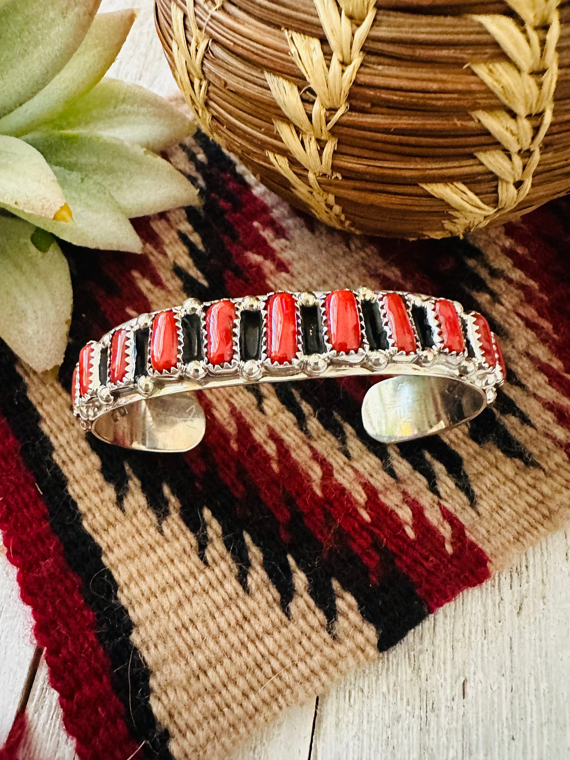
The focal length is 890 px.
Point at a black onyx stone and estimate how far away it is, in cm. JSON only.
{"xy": [374, 327], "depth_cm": 13.1}
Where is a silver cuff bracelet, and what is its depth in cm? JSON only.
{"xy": [288, 348], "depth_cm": 12.6}
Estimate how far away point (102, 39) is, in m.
0.138
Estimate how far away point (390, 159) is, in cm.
11.5
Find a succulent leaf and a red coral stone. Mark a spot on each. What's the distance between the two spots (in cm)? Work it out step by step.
Succulent leaf: pixel (119, 170), depth ~ 14.4 cm
Red coral stone: pixel (281, 328), depth ~ 12.7 cm
Gap across the image ~ 3.8 cm
Depth gap = 14.4 - 12.7 = 1.7 cm
Distance = sqrt(gap across the image**2 + depth gap**2) = sqrt(3.8**2 + 1.7**2) = 4.2 cm
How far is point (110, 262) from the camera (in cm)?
16.1
